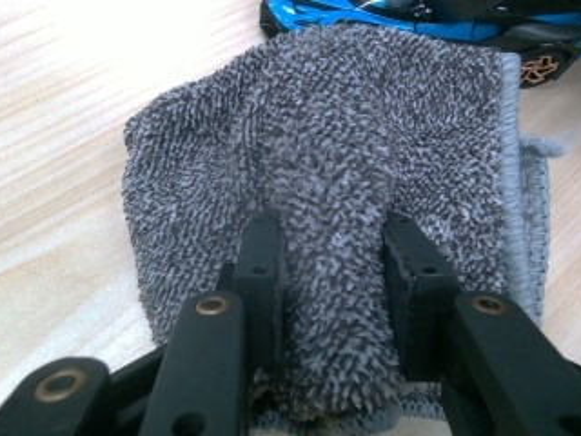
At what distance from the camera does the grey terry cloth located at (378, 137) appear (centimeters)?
8.9 centimetres.
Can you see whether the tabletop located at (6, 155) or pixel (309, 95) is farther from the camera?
The tabletop located at (6, 155).
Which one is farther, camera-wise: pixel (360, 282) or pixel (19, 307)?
Pixel (19, 307).
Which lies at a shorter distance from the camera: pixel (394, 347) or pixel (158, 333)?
Pixel (394, 347).
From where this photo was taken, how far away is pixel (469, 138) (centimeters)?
9.4 centimetres.
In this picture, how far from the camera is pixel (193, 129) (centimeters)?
10.9 centimetres.
